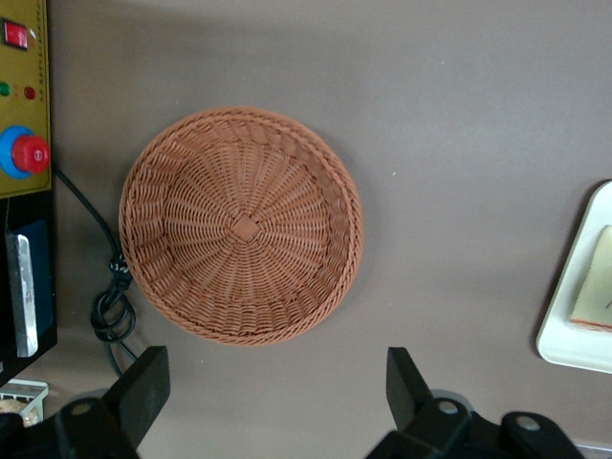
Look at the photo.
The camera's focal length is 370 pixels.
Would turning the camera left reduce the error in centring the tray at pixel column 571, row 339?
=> No.
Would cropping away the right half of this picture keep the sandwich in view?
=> No.
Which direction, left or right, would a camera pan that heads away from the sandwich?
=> Left.
